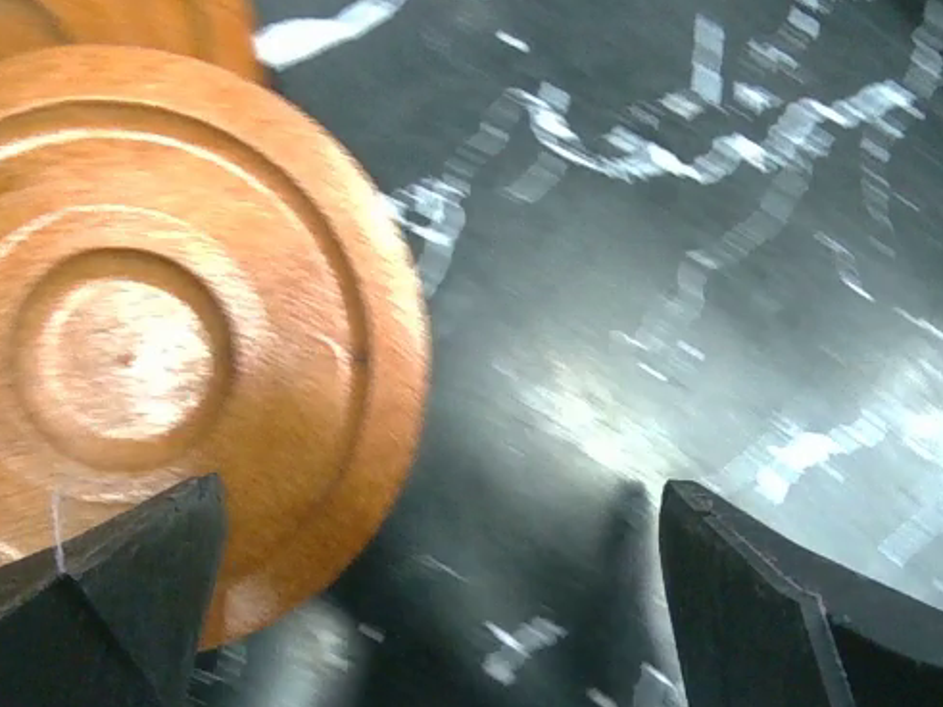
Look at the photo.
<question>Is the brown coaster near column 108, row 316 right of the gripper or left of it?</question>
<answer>left</answer>
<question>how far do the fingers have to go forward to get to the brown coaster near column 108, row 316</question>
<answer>2.8cm</answer>
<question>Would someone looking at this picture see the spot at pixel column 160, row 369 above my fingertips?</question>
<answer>yes</answer>
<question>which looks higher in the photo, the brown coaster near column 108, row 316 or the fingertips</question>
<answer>the brown coaster near column 108, row 316</answer>
